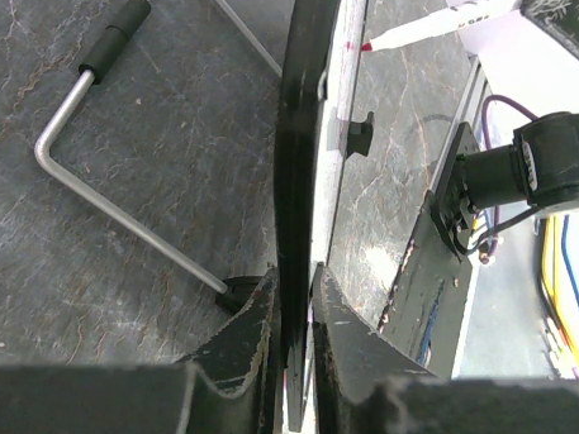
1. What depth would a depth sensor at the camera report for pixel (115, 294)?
It's 20.0 centimeters away.
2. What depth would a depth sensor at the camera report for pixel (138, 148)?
It's 22.2 centimeters away.
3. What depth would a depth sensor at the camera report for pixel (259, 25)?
It's 31.4 centimeters away.
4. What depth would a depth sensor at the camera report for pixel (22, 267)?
It's 17.4 centimeters away.
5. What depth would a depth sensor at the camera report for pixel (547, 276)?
It's 79.6 centimeters away.
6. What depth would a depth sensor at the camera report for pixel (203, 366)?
It's 8.2 centimeters away.
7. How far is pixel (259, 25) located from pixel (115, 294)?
About 19.6 centimeters, straight-line.
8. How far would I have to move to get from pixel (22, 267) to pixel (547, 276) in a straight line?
approx 81.2 centimeters
